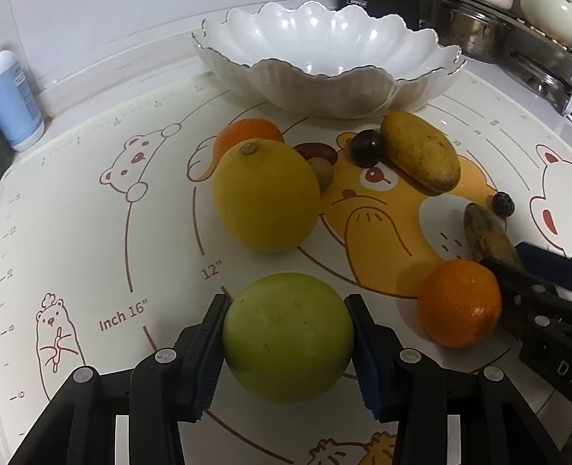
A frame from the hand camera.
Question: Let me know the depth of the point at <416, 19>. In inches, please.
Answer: 16.1

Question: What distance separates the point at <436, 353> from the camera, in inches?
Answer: 5.1

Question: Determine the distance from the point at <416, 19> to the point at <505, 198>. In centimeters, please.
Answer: 45.5

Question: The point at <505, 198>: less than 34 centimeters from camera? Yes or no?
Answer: yes

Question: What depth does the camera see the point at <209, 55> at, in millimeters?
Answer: 197

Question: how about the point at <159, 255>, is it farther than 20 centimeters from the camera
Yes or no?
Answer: no

